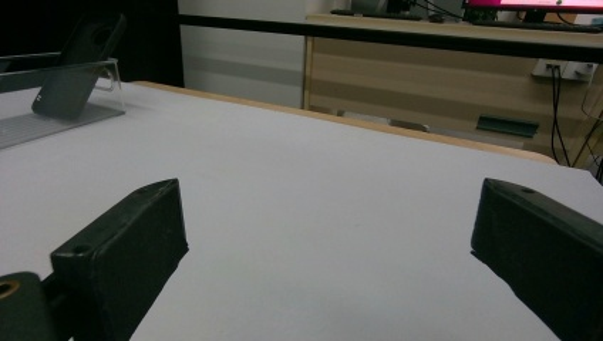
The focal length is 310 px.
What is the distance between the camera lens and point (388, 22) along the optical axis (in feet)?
4.257

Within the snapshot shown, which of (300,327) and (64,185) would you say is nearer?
(300,327)

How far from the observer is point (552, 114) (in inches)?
46.88

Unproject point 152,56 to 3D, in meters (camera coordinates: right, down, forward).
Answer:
(-0.689, -0.532, 1.429)

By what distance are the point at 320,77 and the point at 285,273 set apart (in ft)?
4.682

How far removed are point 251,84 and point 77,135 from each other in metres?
1.351

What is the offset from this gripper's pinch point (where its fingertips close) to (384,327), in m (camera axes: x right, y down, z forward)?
(0.035, 0.077, 0.050)

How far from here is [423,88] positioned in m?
1.352

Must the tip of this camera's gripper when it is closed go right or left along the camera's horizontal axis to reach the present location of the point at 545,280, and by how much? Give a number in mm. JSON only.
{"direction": "right", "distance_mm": 51}

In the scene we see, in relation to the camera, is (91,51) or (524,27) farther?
(524,27)

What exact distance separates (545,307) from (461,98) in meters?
1.420

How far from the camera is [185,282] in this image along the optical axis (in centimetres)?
18.3

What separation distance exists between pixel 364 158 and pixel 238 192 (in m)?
0.152

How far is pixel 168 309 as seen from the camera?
166mm

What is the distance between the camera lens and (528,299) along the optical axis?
3.13 inches

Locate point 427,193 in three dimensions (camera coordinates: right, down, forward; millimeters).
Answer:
(117, 22, 286)

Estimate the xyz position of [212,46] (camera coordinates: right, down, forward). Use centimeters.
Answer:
(-47.1, -66.3, 164.2)

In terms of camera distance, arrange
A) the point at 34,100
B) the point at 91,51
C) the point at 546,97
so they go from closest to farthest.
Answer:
the point at 34,100, the point at 91,51, the point at 546,97

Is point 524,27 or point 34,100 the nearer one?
point 34,100

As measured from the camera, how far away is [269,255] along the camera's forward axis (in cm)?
20.7

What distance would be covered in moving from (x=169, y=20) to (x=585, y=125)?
1.799 metres

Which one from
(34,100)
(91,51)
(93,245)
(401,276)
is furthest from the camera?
(91,51)

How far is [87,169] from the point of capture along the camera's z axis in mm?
295

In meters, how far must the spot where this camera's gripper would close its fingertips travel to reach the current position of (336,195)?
0.166

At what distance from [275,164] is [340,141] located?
104 millimetres

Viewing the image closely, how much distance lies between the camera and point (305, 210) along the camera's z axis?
9.97 inches

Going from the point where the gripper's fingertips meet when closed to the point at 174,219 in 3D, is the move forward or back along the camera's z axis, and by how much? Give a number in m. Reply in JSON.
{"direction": "back", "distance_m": 0.029}
